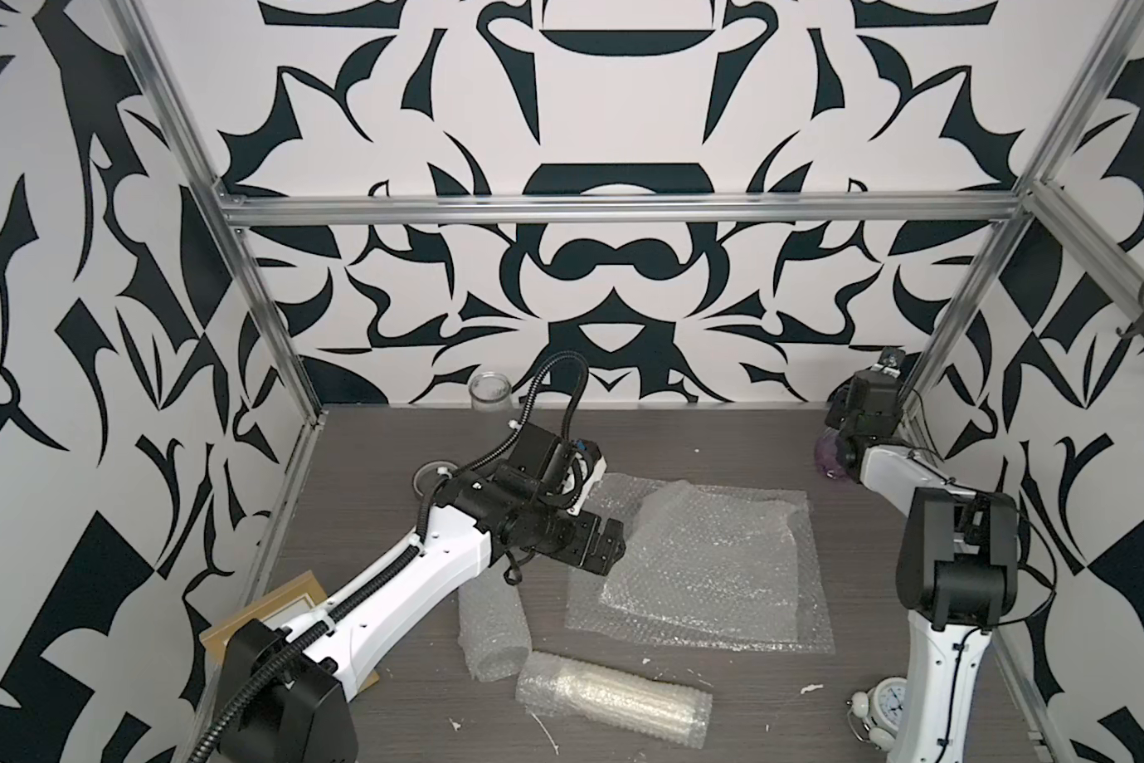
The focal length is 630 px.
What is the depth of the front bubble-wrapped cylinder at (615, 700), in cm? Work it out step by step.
Physical size ≈ 8.0 cm
Edge pixels: (608, 731), (622, 669)
Size in pixels = √((622 - 608)² + (731 - 669)²) = 64 px
Depth = focal length × physical size / size in pixels = 630 × 8.0 / 64 = 78.8 cm
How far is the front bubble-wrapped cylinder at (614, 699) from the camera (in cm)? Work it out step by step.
Physical size ≈ 25.7 cm
Edge pixels: (516, 678), (711, 720)
Size in pixels = √((711 - 516)² + (720 - 678)²) = 199 px
Depth = focal length × physical size / size in pixels = 630 × 25.7 / 199 = 81.4 cm
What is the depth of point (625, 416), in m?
1.22
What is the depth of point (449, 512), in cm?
56.4
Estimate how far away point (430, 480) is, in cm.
111.1
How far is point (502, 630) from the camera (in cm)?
84.5
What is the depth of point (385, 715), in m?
0.87
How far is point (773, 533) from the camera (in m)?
1.00
